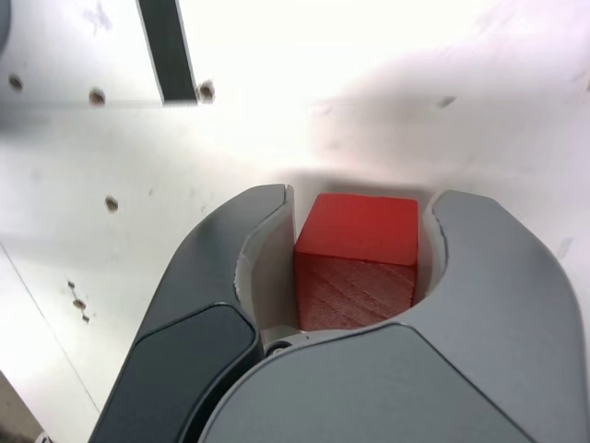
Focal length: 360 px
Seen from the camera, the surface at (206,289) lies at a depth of 7.9 cm.
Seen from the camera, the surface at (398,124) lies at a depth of 16.3 cm.
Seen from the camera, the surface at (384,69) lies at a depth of 15.3 cm.
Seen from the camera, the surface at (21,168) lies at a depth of 23.1 cm.
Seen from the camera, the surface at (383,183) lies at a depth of 17.9 cm.
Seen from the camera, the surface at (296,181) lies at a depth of 19.0 cm.
